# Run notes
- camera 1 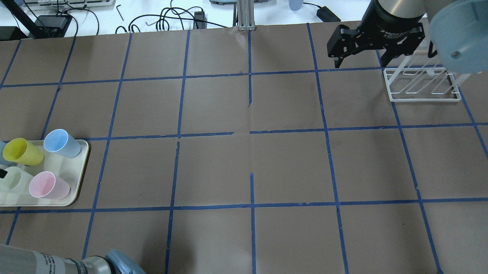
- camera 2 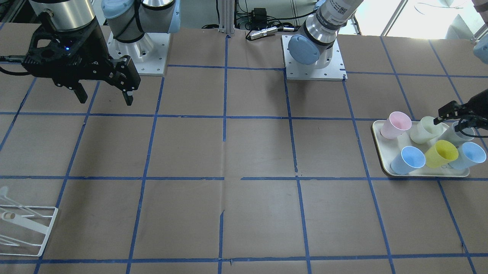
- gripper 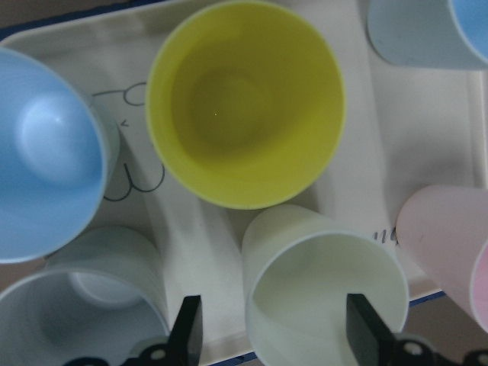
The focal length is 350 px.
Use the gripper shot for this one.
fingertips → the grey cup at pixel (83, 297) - 12.8 centimetres
